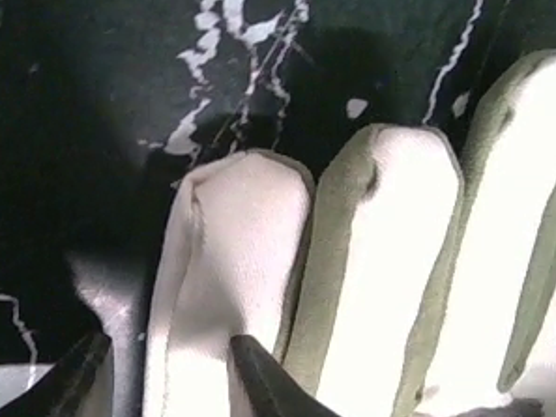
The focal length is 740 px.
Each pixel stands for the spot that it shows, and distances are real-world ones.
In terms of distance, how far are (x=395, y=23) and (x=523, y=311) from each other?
0.263 ft

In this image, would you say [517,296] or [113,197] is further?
[517,296]

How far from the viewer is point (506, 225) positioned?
0.542ft

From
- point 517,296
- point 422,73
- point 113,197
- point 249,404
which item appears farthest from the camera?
point 517,296

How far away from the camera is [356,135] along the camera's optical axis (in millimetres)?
148

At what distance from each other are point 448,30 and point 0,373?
0.365ft

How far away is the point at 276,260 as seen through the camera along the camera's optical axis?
5.75 inches

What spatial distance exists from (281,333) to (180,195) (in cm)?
3.9

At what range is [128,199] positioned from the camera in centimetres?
13.4

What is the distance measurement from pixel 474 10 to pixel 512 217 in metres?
0.04

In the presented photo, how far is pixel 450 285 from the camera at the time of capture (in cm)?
16.8

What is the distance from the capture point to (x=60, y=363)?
0.386 feet

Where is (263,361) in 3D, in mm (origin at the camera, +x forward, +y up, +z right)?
(123, -26, -3)

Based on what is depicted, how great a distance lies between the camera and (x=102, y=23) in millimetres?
117

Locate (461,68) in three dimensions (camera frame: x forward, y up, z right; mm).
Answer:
(159, 29, 37)

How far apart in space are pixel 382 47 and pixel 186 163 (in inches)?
1.74

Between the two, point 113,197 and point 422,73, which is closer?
point 113,197

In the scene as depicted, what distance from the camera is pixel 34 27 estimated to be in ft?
0.37

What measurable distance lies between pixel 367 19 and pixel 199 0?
0.04 meters

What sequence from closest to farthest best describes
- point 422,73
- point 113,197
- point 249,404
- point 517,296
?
point 249,404 → point 113,197 → point 422,73 → point 517,296

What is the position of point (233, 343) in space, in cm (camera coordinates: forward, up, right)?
(14.3, -2.7, -0.9)

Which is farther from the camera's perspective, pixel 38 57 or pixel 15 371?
pixel 15 371

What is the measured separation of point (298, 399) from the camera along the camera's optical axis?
4.13 inches
